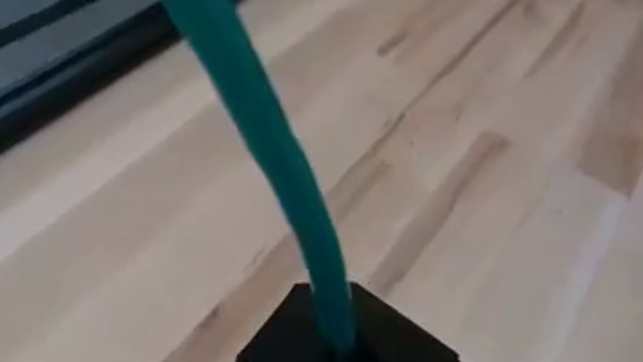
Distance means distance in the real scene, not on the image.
As the crow flies, the point at <221, 148> to the point at <585, 90> is 24.9 cm.
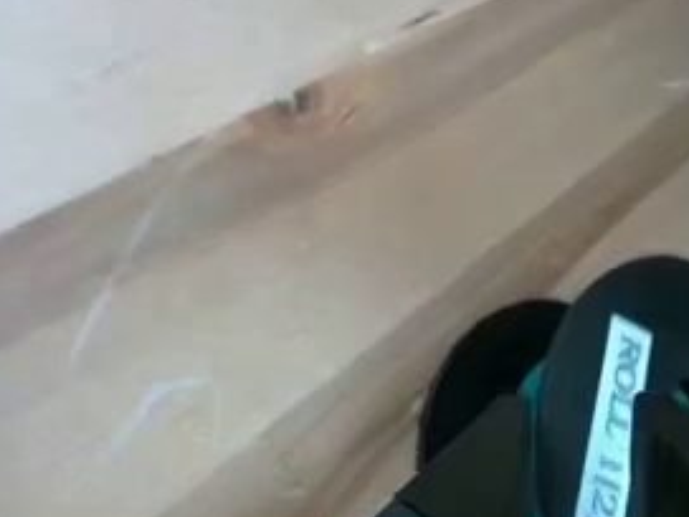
As the crow flies, the point at <472, 462> to the point at <588, 320> is 5.2 cm.
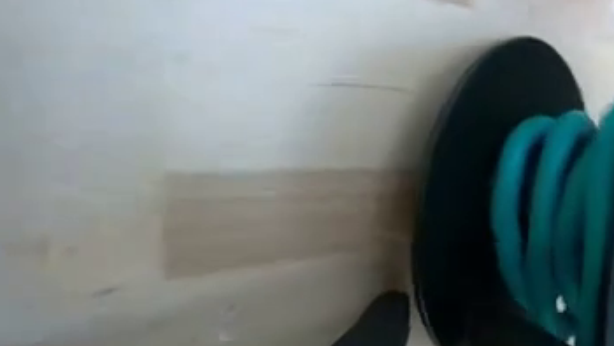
As the crow flies, the point at <167, 237> to the point at <374, 50> is 3.8 cm.
